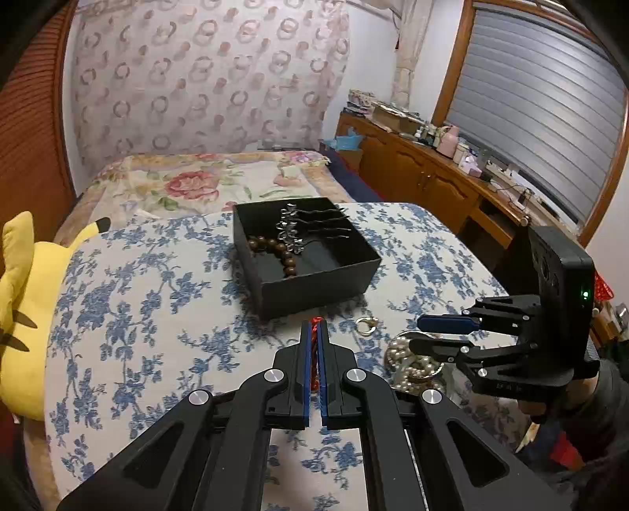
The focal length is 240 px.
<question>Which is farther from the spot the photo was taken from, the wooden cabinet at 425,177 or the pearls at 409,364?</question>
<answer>the wooden cabinet</answer>
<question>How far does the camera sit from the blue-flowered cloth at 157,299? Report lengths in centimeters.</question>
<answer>21.8 cm</answer>
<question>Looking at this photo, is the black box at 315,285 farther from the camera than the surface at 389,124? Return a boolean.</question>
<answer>false</answer>
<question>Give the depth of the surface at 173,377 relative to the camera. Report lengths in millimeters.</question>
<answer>168 mm</answer>
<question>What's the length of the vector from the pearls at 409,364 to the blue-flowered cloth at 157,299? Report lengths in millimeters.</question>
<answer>264 mm</answer>
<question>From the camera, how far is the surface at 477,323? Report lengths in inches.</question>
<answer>7.0 in</answer>
